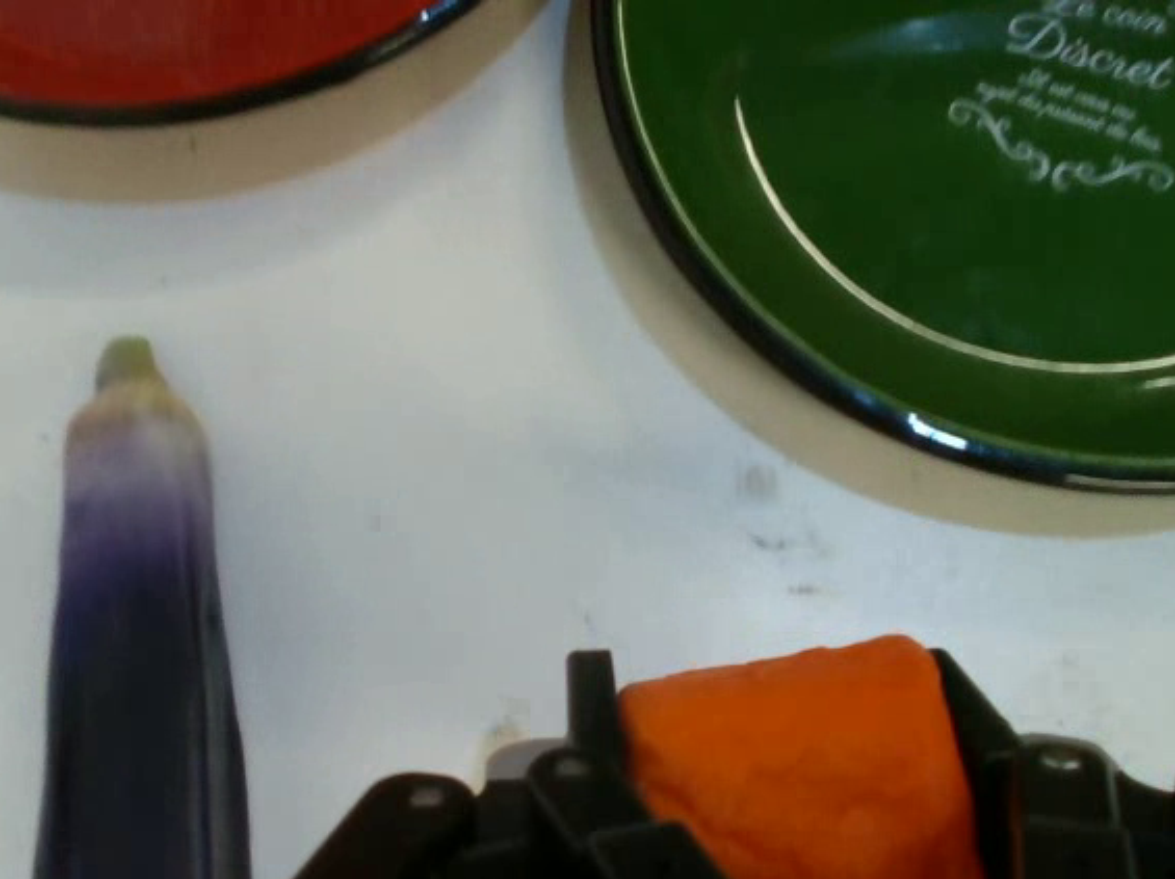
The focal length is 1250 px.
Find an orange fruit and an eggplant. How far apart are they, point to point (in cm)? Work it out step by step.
Orange fruit: at (801, 782), depth ≈ 15.0 cm
Eggplant: at (136, 686), depth ≈ 26.6 cm
Gap across the image ≈ 11.5 cm
Depth gap = 26.6 − 15.0 = 11.6 cm
Total distance = √(gap across the image² + depth gap²) = √(11.5² + 11.6²) = 16.3 cm
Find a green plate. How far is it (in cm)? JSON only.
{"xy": [864, 271], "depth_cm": 29.5}
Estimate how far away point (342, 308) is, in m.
0.304
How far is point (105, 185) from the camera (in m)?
0.313
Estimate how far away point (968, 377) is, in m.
0.286
